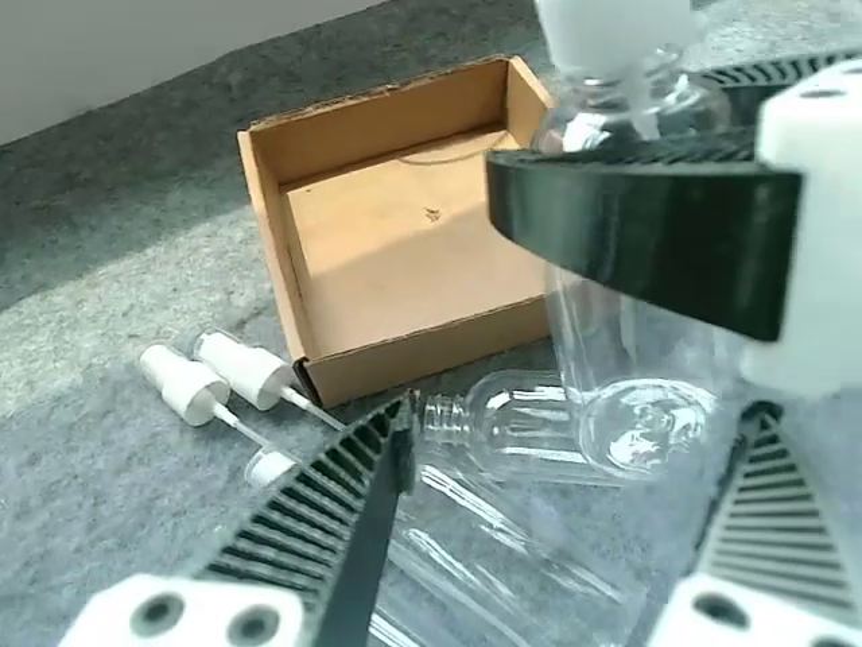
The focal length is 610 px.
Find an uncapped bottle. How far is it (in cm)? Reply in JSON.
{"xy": [519, 425], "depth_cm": 25.3}
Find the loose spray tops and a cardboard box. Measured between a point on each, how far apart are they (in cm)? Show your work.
Loose spray tops: pixel (182, 384), depth ≈ 25.5 cm
Cardboard box: pixel (384, 111), depth ≈ 33.2 cm
Gap across the image ≈ 16.1 cm
Depth gap = 33.2 − 25.5 = 7.7 cm
Total distance = √(gap across the image² + depth gap²) = √(16.1² + 7.7²) = 17.8 cm
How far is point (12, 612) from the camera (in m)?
0.226
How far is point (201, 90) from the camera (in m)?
0.406
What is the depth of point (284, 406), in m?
0.266
